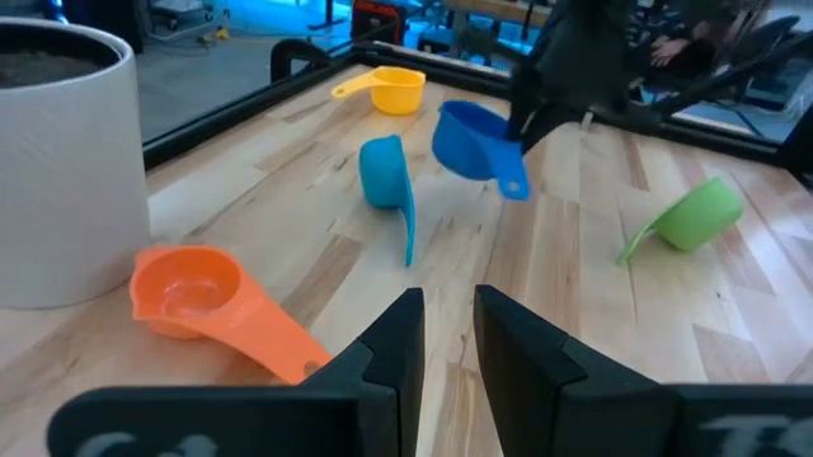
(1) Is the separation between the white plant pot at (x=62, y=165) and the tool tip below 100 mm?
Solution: nope
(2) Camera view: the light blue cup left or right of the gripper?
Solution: left
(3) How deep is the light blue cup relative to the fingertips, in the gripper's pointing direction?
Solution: approx. 256 mm
